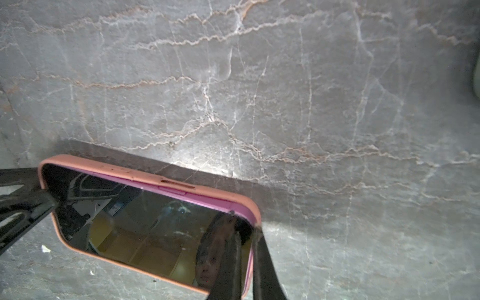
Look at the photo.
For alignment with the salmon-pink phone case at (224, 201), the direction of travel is left.
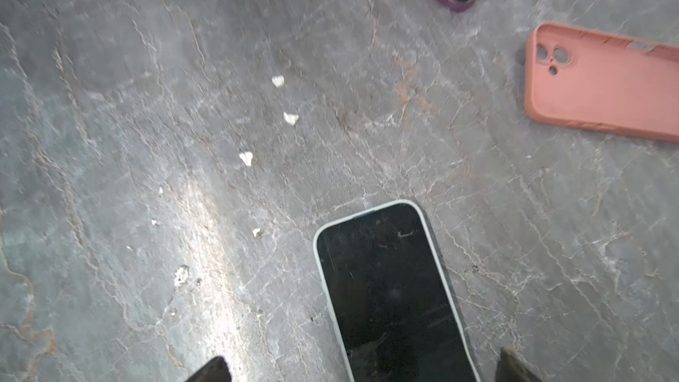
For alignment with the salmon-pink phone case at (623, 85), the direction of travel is right.
